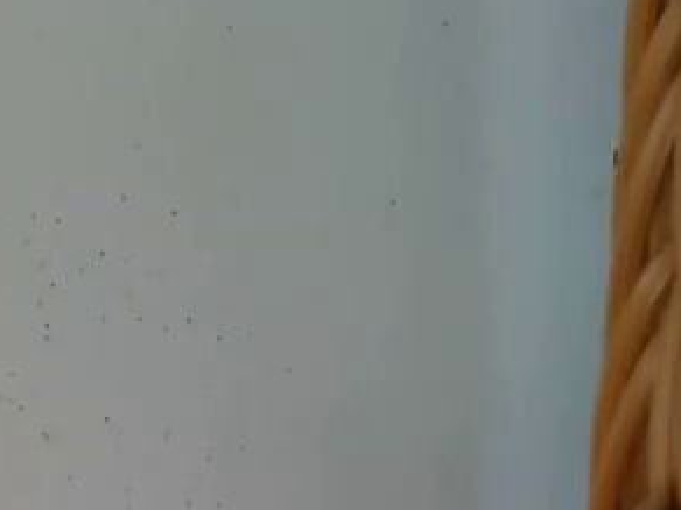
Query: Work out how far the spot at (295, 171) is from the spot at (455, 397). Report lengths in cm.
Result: 6.0
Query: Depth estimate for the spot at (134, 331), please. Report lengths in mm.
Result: 249
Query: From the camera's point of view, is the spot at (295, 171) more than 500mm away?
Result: No
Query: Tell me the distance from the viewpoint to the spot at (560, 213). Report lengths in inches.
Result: 12.1
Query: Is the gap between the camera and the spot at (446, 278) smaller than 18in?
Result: Yes
